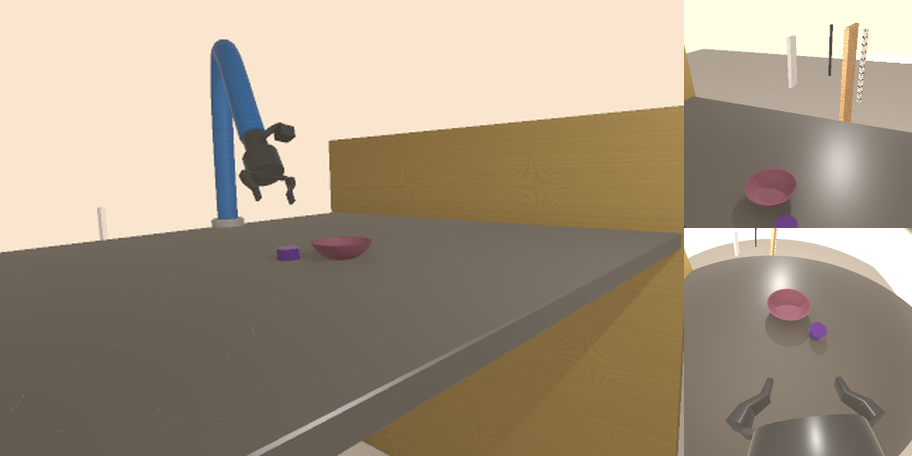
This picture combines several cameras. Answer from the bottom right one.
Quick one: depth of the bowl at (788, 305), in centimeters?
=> 25.9 centimeters.
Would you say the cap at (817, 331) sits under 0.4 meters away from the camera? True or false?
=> True.
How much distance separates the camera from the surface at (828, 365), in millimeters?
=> 219 millimeters.
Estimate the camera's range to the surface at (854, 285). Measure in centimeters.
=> 39.0 centimeters.
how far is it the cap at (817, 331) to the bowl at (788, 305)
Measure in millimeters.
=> 103 millimeters.
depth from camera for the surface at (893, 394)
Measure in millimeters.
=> 216 millimeters.
